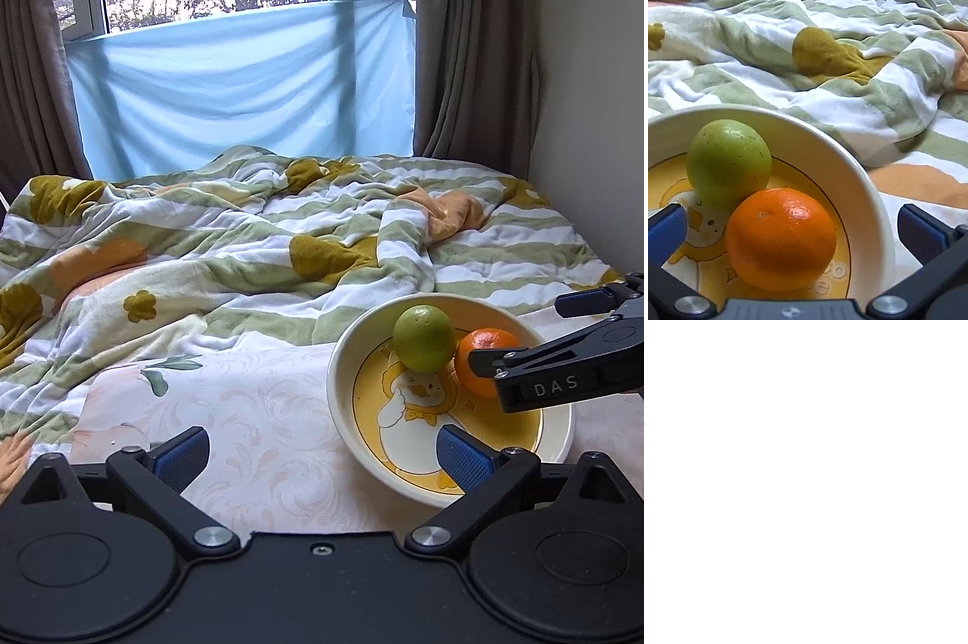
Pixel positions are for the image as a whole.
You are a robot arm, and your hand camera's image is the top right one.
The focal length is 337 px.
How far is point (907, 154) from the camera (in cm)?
47.7
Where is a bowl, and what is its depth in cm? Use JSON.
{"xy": [871, 193], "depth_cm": 18.4}
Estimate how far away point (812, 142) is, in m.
0.21
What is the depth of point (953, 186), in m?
0.39
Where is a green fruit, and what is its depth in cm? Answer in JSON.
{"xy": [729, 163], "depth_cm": 18.0}
